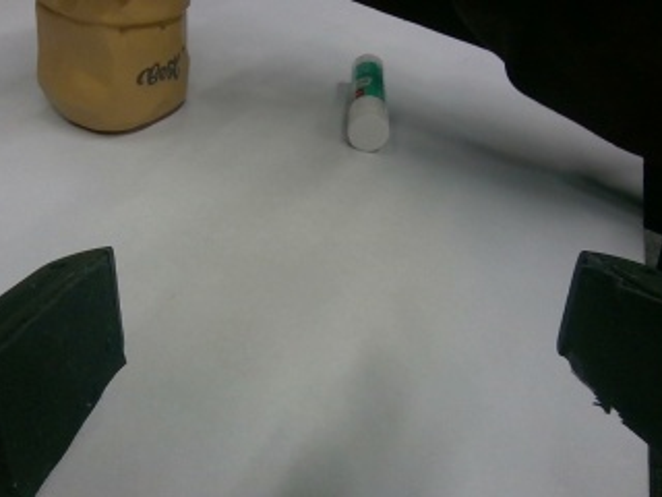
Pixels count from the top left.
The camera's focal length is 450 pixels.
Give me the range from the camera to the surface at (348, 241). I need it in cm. approx. 22.9 cm
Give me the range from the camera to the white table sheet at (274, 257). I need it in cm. approx. 20.9 cm
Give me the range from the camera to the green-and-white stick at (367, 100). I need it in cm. approx. 28.7 cm
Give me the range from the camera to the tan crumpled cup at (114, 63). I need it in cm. approx. 21.9 cm
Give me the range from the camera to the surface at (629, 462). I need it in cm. approx. 17.8 cm
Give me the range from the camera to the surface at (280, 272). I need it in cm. approx. 20.4 cm
